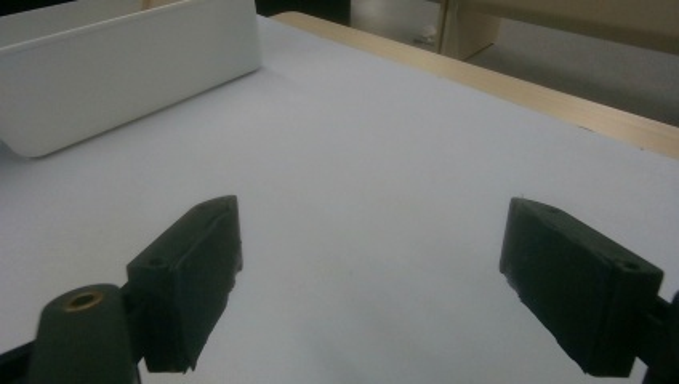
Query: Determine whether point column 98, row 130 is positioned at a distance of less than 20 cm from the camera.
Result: nope
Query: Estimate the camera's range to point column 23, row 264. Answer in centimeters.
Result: 23.3
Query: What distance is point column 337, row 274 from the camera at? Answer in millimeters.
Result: 217
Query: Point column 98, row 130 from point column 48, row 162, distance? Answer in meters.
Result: 0.049
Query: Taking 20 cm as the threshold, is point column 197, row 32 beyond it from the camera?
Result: yep
